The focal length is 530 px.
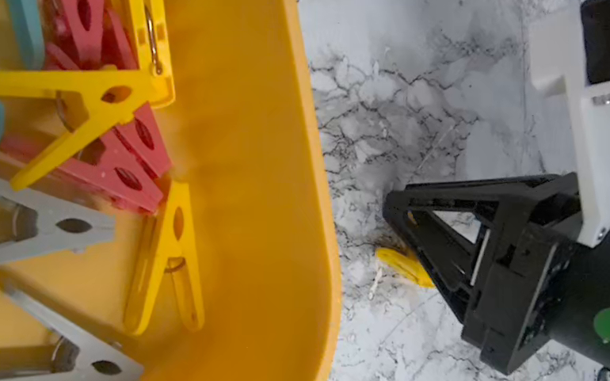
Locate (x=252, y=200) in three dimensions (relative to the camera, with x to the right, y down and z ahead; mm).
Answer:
(-20, 4, 188)

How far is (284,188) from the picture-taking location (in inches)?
7.06

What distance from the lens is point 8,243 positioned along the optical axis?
14.8 cm

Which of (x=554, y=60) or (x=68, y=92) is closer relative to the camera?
(x=68, y=92)

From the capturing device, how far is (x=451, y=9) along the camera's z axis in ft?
1.195

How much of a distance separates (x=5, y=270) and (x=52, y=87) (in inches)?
2.17

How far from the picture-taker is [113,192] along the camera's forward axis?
6.76 inches

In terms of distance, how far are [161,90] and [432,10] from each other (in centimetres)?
21.2

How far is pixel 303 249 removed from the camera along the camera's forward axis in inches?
7.08

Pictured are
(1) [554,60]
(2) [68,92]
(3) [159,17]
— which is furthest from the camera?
(1) [554,60]

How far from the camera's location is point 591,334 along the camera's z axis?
23.5cm

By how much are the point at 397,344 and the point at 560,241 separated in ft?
0.395

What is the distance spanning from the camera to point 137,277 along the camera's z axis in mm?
185

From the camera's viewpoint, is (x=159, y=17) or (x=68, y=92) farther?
(x=159, y=17)

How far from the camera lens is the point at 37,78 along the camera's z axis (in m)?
0.149

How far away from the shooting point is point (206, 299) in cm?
20.1

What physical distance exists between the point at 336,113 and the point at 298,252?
0.374 ft

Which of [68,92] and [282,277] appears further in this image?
[282,277]

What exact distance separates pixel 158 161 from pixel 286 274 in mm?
59

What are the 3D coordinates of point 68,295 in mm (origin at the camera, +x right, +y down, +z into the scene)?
(-81, 34, 169)

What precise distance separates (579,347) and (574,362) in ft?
1.102

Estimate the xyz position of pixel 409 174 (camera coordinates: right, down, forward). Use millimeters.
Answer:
(59, -6, 328)

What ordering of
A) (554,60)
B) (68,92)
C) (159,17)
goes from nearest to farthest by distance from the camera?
(68,92) → (159,17) → (554,60)
